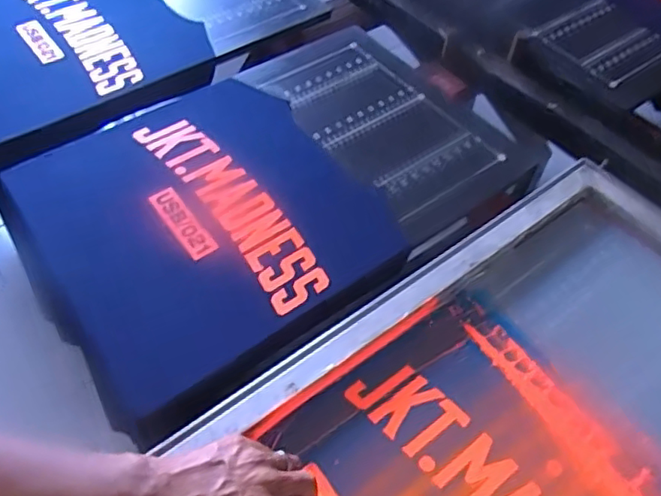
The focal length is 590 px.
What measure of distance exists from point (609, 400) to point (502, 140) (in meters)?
0.381

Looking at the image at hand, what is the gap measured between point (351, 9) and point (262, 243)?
2.248 ft

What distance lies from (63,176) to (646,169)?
78.1 cm

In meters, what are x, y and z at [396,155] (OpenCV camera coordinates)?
(0.091, -0.128, 0.809)

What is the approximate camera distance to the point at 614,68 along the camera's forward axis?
36.68 inches

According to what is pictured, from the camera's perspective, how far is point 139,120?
0.808 m

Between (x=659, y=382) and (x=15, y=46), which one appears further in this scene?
(x=15, y=46)

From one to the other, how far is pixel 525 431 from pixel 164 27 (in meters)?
0.796

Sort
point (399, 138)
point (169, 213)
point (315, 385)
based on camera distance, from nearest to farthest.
point (315, 385)
point (169, 213)
point (399, 138)

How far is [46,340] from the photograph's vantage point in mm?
1654

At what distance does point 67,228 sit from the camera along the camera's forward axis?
747 millimetres

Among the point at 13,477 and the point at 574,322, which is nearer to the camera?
the point at 13,477

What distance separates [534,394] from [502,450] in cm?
7.1

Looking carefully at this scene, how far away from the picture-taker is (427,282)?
0.654 meters

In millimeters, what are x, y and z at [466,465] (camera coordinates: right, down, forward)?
(126, 202, 567)

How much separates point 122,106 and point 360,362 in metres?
0.515

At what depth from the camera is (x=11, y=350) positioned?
1.631 metres

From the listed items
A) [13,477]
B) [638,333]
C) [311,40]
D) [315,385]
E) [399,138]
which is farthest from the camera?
[311,40]

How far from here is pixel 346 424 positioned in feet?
1.922

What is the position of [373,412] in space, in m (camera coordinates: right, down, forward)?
(0.042, 0.161, 0.591)

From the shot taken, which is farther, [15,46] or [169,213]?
[15,46]

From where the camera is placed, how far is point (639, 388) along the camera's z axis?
0.626 metres

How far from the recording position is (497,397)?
1.999 ft
